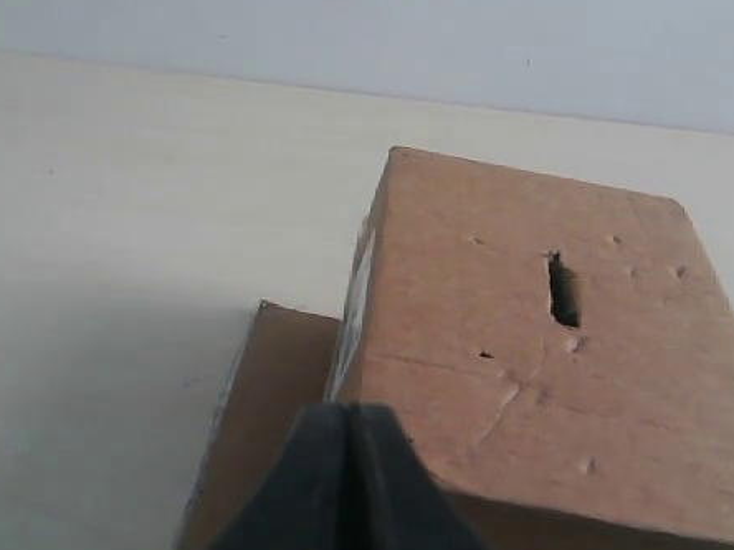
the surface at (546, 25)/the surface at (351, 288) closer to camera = surface at (351, 288)
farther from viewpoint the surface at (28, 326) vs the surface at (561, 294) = surface at (28, 326)
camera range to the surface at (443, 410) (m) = 0.234
